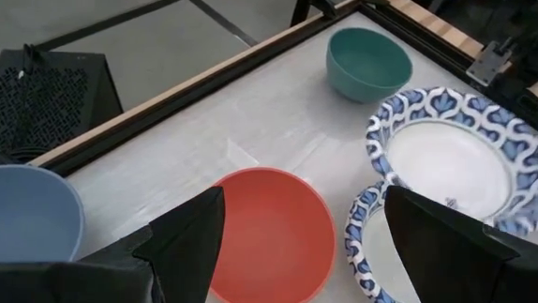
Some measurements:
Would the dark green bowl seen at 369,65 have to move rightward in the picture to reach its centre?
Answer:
No.
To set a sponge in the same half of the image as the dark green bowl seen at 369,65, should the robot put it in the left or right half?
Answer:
Right.
